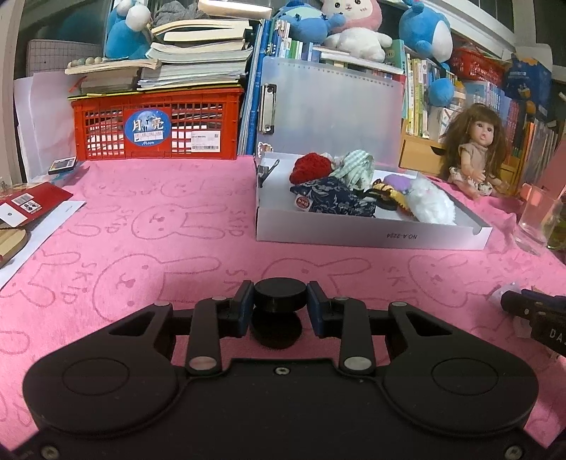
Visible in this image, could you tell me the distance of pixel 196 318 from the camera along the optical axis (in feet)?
0.269

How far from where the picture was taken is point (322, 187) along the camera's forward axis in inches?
11.93

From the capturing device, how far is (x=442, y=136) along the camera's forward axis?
0.574 metres

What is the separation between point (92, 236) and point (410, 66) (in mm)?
753

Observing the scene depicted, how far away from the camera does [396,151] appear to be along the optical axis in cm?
55.8

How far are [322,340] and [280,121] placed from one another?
0.440 m

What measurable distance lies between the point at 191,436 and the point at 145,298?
16.1 cm

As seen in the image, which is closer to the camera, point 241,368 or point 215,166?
point 241,368

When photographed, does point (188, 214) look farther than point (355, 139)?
No

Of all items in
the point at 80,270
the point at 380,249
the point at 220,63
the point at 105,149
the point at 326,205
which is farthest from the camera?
the point at 105,149

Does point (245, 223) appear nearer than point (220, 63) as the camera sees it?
Yes

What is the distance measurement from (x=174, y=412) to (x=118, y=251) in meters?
0.217

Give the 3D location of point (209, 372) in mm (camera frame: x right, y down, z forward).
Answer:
(-18, 37, 56)

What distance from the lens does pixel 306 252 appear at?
24.9 centimetres

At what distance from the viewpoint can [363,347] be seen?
0.218 feet

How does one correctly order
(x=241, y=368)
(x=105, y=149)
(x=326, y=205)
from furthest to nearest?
1. (x=105, y=149)
2. (x=326, y=205)
3. (x=241, y=368)

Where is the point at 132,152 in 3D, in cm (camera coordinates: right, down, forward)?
(-32.2, -15.1, 48.8)

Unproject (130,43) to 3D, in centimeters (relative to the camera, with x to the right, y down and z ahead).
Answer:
(-32.7, -38.8, 40.0)

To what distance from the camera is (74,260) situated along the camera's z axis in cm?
19.0

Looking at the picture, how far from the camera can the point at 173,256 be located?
8.68 inches

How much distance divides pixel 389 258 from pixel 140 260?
23.8cm

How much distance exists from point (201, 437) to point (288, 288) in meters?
0.101

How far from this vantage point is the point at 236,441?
0.118 ft
